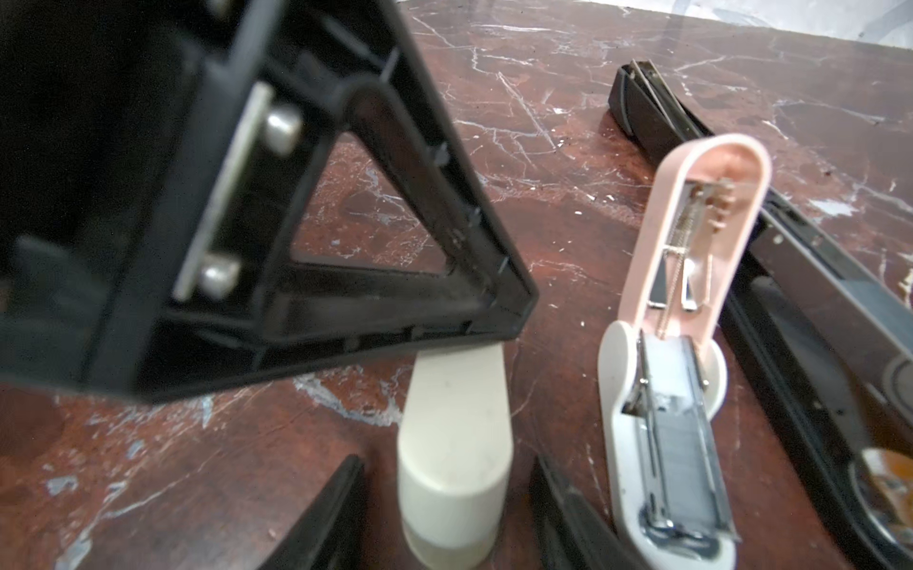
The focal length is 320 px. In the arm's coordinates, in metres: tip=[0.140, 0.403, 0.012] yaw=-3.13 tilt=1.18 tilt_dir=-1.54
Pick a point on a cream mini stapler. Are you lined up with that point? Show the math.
Cream mini stapler: at (454, 433)
Spot straight below the gripper: (441, 470)
Error right in the picture ~ 0.005 m
Error up in the picture ~ 0.000 m
Picture right, in the arm's axes = (cos(yaw), sin(yaw)) = (cos(-3.13), sin(-3.13)) = (-1.000, -0.012)
Picture up, in the arm's axes = (-sin(yaw), cos(yaw)) = (0.012, -1.000)
Move = error right * picture right + error up * picture up = 0.005 * (-1.000, -0.012) + 0.000 * (0.012, -1.000) = (-0.005, 0.000) m
Goal = tip + move = (0.140, 0.403) + (-0.005, 0.000) = (0.135, 0.403) m
Distance to move = sqrt((-0.005)**2 + 0.000**2) = 0.005 m
Lined up (within 0.02 m)? 0.005 < 0.02, so yes
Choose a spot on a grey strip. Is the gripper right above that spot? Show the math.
Grey strip: at (684, 444)
Spot straight below the gripper: (441, 470)
Error right in the picture ~ 0.067 m
Error up in the picture ~ 0.003 m
Picture right, in the arm's axes = (cos(yaw), sin(yaw)) = (cos(-3.13), sin(-3.13)) = (-1.000, -0.012)
Picture up, in the arm's axes = (-sin(yaw), cos(yaw)) = (0.012, -1.000)
Move = error right * picture right + error up * picture up = 0.067 * (-1.000, -0.012) + 0.003 * (0.012, -1.000) = (-0.067, -0.004) m
Goal = tip + move = (0.140, 0.403) + (-0.067, -0.004) = (0.073, 0.399) m
Distance to move = sqrt((-0.067)**2 + (-0.004)**2) = 0.067 m
Lined up (within 0.02 m)? 0.067 >= 0.02, so no
